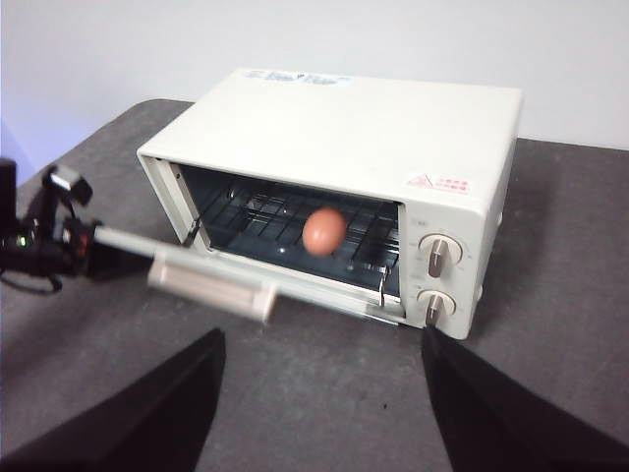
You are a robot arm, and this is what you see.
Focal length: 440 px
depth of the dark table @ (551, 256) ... 55.9 cm
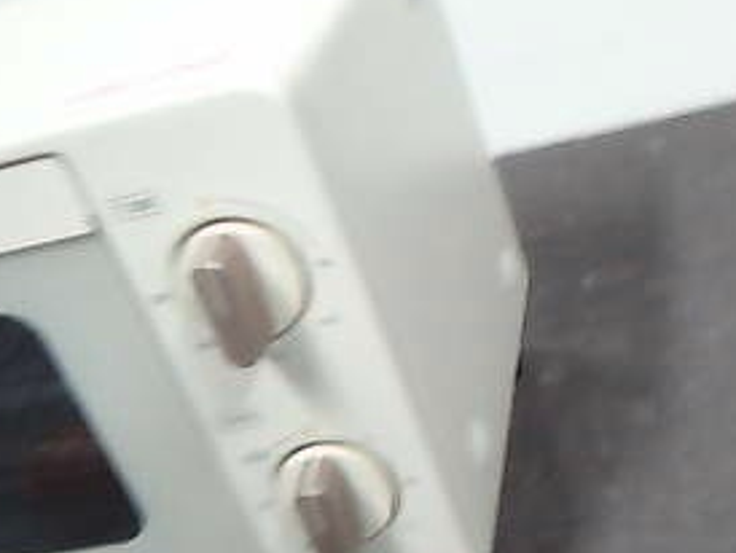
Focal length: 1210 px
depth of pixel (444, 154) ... 42.7 cm
